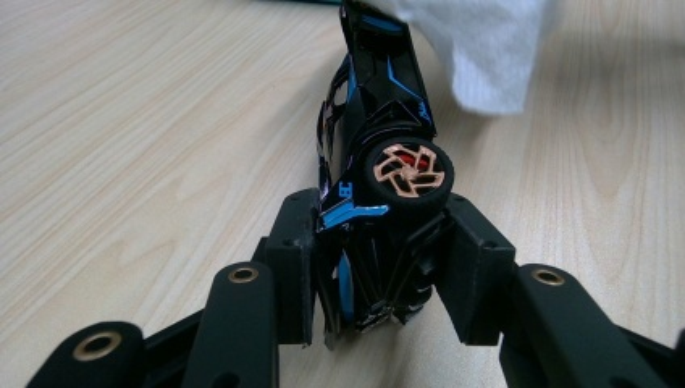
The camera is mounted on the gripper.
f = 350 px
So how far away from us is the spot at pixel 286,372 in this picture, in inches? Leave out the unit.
4.6
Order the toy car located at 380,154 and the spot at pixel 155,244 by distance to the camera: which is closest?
toy car located at 380,154
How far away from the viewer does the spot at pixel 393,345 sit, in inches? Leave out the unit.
4.8
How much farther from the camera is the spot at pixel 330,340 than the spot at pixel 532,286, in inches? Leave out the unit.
2.0
